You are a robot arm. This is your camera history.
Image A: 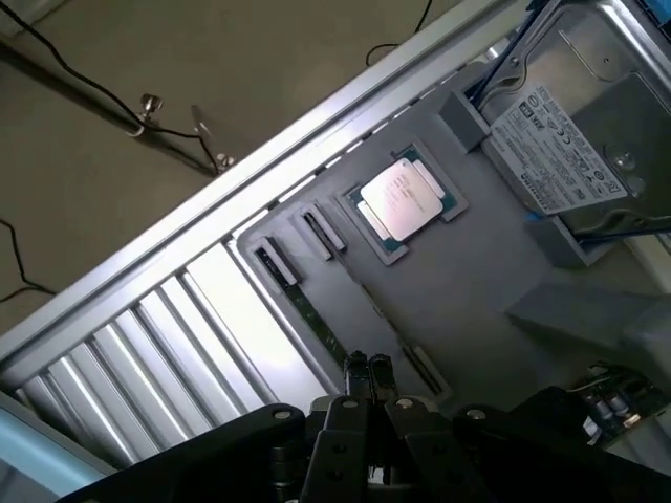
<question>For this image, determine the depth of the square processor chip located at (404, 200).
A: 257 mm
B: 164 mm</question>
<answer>A</answer>
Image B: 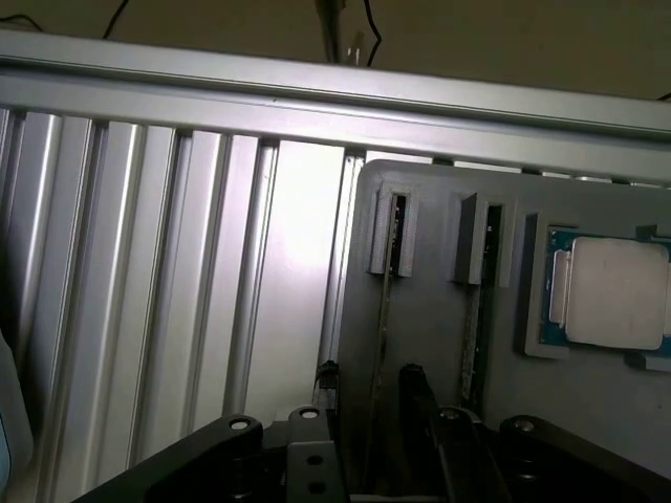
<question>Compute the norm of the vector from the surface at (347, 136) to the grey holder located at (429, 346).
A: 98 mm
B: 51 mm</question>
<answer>A</answer>
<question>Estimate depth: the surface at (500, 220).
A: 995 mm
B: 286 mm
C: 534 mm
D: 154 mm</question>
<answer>D</answer>
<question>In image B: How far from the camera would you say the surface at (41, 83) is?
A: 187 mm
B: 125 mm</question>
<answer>A</answer>
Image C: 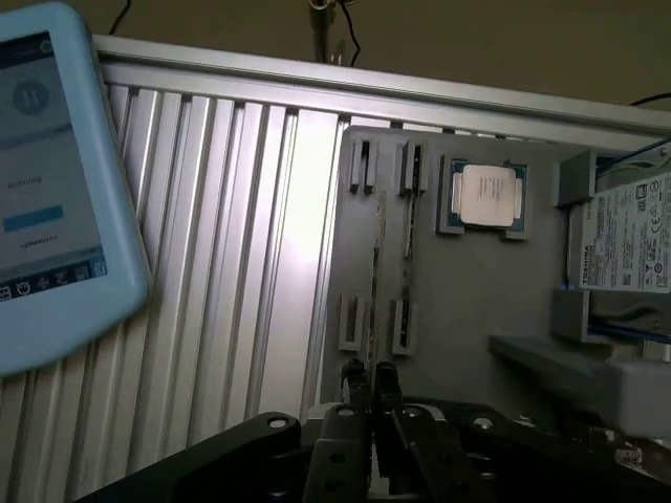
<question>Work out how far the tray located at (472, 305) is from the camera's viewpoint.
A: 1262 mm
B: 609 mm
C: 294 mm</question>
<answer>C</answer>
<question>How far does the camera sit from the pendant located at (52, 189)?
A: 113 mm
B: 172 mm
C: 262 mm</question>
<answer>C</answer>
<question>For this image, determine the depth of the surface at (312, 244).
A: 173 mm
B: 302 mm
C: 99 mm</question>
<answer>B</answer>
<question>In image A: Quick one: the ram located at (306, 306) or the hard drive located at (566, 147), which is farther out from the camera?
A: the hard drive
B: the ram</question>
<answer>B</answer>
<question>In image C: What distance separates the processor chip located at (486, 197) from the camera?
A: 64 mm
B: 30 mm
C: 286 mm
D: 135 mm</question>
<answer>C</answer>
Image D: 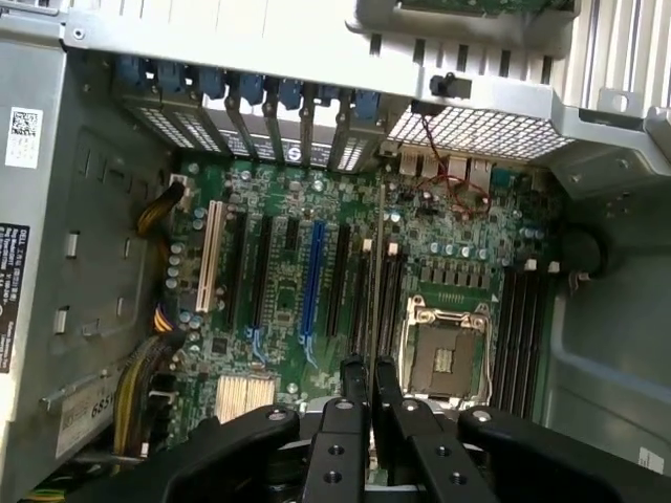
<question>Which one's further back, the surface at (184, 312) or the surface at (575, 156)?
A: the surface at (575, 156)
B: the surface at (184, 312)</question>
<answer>B</answer>
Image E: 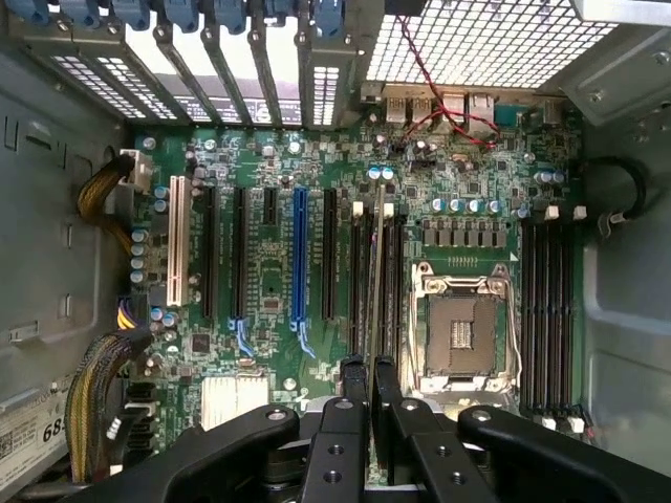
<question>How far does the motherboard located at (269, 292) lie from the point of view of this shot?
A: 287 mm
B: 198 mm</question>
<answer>A</answer>
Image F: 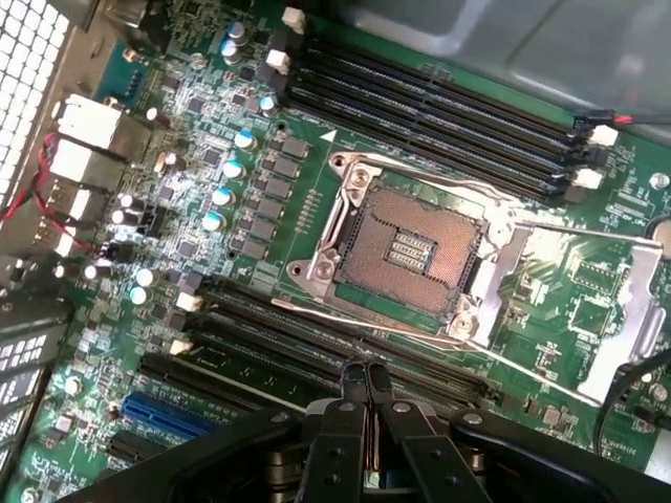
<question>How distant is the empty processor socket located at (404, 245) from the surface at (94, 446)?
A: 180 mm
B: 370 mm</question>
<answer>A</answer>
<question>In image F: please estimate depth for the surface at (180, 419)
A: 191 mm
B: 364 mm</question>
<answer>A</answer>
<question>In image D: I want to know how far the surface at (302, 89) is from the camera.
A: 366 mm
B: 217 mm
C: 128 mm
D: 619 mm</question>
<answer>B</answer>
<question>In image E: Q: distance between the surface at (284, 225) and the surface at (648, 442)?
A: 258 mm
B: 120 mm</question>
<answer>A</answer>
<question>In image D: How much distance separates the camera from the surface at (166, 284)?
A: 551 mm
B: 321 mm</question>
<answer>B</answer>
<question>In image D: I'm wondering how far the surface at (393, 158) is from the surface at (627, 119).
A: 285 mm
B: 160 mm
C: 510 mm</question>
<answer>B</answer>
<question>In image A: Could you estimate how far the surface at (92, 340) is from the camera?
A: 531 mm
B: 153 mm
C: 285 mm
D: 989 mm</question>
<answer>C</answer>
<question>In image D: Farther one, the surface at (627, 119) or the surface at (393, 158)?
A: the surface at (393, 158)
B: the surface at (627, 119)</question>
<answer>A</answer>
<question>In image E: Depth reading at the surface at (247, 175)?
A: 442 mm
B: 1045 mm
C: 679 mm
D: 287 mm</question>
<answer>D</answer>
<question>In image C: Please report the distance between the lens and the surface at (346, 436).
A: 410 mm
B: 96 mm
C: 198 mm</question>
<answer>B</answer>
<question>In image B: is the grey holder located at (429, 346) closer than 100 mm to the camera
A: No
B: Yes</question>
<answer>A</answer>
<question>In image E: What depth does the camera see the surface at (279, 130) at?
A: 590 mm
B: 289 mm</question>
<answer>B</answer>
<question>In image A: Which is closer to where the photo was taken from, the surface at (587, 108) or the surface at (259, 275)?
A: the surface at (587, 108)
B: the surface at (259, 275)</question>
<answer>A</answer>
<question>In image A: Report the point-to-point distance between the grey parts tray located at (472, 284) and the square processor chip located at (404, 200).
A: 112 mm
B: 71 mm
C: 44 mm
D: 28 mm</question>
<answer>B</answer>
